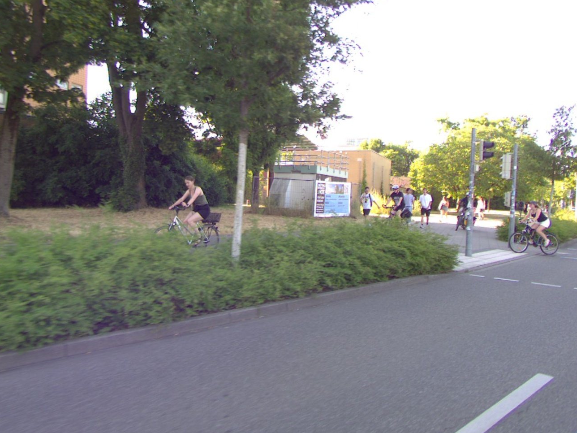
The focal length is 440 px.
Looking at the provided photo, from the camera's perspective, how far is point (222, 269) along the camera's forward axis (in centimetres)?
666

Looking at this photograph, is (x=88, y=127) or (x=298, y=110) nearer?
(x=298, y=110)

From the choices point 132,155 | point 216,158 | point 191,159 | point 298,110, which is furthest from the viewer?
point 191,159

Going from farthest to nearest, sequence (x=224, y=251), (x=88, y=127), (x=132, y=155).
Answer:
(x=88, y=127), (x=132, y=155), (x=224, y=251)

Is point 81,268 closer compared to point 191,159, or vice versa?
point 81,268

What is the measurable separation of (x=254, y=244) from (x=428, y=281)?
358 centimetres

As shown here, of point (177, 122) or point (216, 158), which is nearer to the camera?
point (177, 122)

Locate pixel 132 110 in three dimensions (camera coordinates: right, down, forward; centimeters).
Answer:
(-630, -411, 1733)

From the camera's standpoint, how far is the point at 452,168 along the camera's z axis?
39441mm

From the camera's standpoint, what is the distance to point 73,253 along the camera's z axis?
4.32m

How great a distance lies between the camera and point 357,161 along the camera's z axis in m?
45.6

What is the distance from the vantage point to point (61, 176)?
20482 millimetres

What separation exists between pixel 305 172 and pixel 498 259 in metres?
12.6

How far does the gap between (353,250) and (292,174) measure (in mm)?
16494

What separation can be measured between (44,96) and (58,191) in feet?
35.1

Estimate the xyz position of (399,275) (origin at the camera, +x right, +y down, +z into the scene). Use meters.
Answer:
(2.08, 1.07, 8.73)

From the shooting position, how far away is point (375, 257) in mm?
7684

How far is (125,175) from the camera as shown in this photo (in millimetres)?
17679

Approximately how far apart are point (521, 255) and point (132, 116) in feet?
46.9

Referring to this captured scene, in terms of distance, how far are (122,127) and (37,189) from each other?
22.3 feet

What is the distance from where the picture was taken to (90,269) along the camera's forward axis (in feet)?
15.5

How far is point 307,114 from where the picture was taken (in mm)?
6358

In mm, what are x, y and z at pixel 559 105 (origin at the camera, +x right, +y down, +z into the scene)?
(11784, -4714, 20803)
